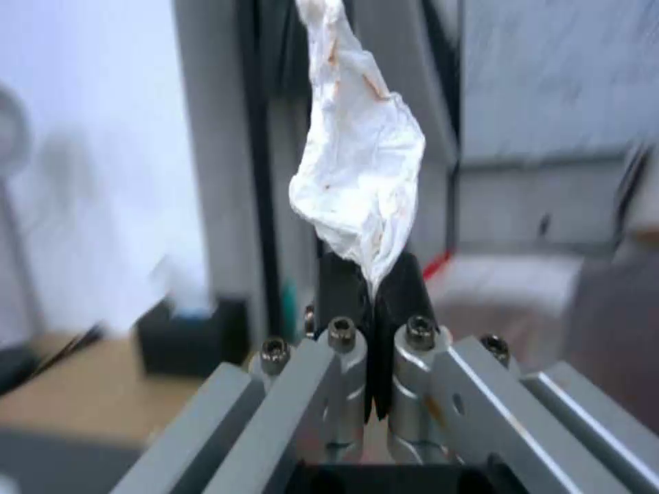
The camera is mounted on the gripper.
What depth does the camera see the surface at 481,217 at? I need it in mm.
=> 2968 millimetres.
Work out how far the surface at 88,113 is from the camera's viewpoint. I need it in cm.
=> 74.3 centimetres.
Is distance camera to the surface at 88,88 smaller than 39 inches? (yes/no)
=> Yes.
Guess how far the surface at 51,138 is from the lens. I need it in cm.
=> 78.1 centimetres.
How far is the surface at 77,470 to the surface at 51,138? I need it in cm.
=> 59.1 centimetres.
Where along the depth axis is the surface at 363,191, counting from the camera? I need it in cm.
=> 12.1 centimetres.
